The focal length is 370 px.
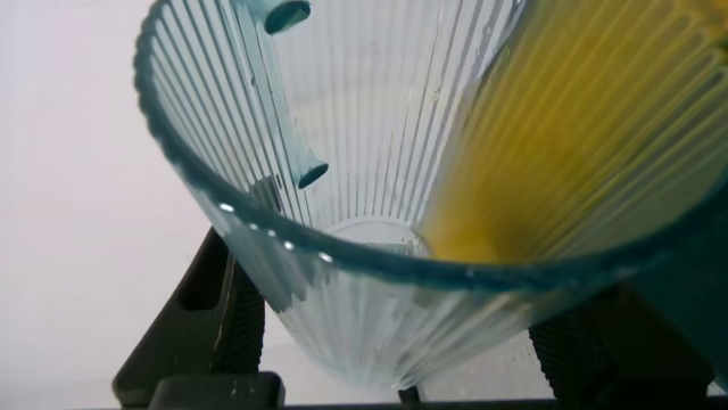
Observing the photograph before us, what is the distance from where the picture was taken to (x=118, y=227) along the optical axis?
0.414 meters

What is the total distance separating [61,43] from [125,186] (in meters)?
0.147

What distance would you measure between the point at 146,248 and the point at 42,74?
0.202m

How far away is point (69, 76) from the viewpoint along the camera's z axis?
1.168ft

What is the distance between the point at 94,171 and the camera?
39.3 centimetres

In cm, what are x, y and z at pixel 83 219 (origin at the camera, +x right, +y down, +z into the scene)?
(-30.6, 1.7, 40.7)

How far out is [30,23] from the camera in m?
0.341

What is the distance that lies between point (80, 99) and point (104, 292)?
0.228m

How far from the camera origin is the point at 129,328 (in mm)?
464

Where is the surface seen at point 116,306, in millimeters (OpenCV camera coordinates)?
(-298, 128, 452)

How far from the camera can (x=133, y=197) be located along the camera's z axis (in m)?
0.408

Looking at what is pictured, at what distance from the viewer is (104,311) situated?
452 millimetres

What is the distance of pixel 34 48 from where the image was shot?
34.5 cm

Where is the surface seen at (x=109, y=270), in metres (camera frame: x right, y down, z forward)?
(-0.294, 0.079, 0.434)

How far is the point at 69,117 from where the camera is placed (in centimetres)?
36.9
